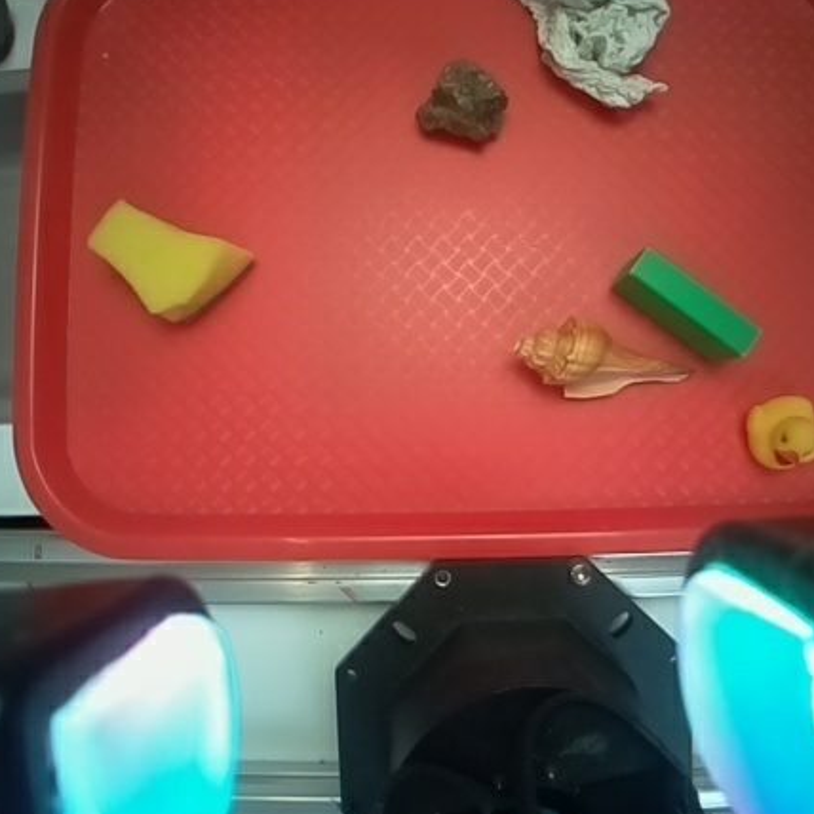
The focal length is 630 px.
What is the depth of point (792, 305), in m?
0.295
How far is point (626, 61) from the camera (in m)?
0.272
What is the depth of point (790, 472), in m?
0.290
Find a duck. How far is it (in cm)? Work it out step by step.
Position in the image: (786, 432)
Endpoints: (773, 400), (792, 466)
Apparent span = sqrt((792 - 773)^2 + (466 - 400)^2) = 69 px
True span: about 3.0 cm
Depth = focal length * true span / apparent span = 630 * 3.0 / 69 = 27.4 cm
